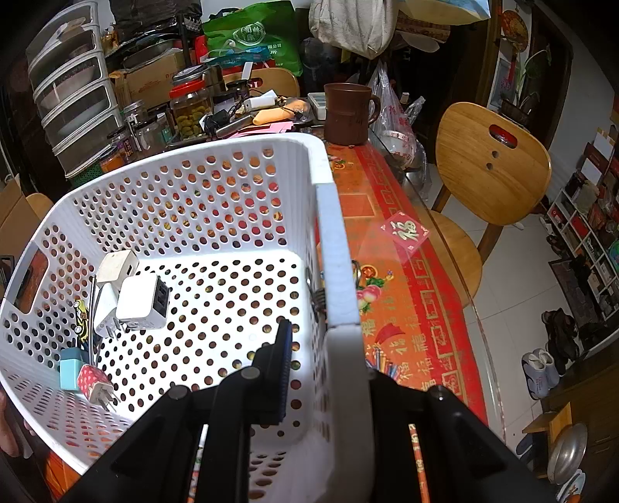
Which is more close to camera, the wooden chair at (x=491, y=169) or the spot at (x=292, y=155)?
Pretty sure it's the spot at (x=292, y=155).

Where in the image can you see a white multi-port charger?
(x=143, y=297)

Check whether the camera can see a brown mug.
Yes

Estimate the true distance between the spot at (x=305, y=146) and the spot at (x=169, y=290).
Around 18.5 cm.

